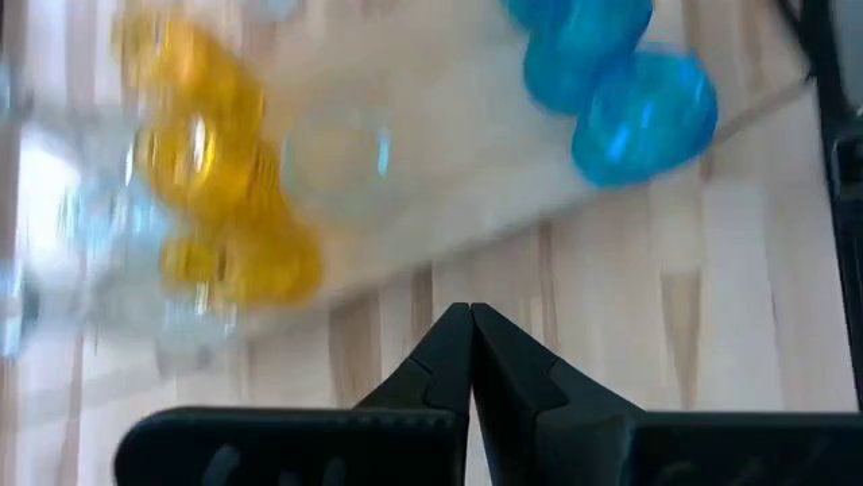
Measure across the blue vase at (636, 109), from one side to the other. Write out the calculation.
Physical size ≈ 6.5 cm
Opposite edges: (613, 67), (669, 170)
Size in pixels = √((669 - 613)² + (170 - 67)²) = 117 px
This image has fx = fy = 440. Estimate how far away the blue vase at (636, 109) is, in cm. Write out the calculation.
Distance = focal length × physical size / size in pixels = 440 × 6.5 / 117 = 24.4 cm
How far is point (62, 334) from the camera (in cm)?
38.5
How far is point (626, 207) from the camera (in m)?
0.354
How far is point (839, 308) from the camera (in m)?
0.333
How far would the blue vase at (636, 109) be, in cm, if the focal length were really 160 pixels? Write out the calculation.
Distance = focal length × physical size / size in pixels = 160 × 6.5 / 117 = 8.9 cm
